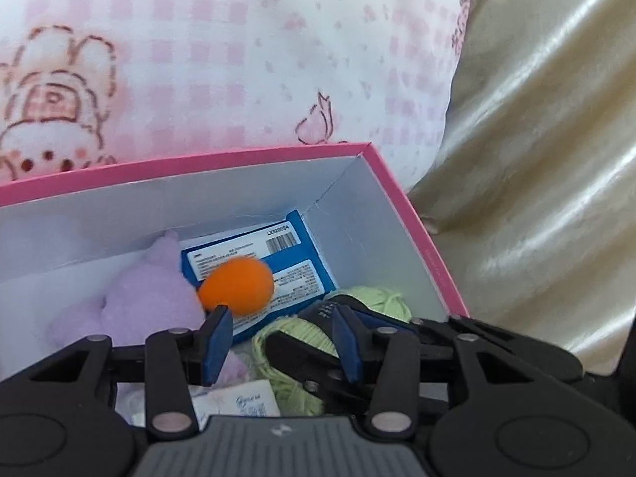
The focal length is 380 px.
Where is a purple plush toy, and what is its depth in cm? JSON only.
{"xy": [149, 298], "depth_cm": 20.8}
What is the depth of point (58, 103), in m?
0.179
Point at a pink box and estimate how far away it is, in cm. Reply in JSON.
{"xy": [21, 251], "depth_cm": 18.5}
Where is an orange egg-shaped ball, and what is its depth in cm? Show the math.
Position in the image: (240, 285)
Edge pixels: (235, 258), (235, 316)
Apparent size = 316 - 258 = 58 px
True size ≈ 3.8 cm
Distance from the camera = focal length × true size / apparent size = 380 × 3.8 / 58 = 24.9 cm
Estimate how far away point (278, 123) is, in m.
0.274
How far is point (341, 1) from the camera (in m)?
0.253
